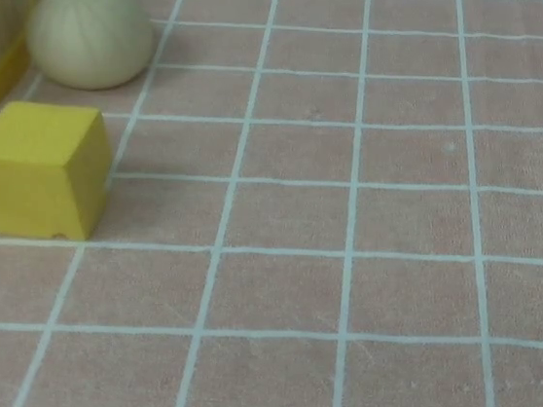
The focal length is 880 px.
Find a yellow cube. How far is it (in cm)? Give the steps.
Location: (42, 156)
Endpoints: (36, 236), (43, 104)
Apparent span = √((43 - 36)² + (236 - 104)²) = 132 px
Real span ≈ 4.9 cm
Depth = focal length × real span / apparent span = 880 × 4.9 / 132 = 32.7 cm
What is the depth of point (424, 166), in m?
0.368
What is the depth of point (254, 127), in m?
0.385
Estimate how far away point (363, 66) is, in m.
0.425
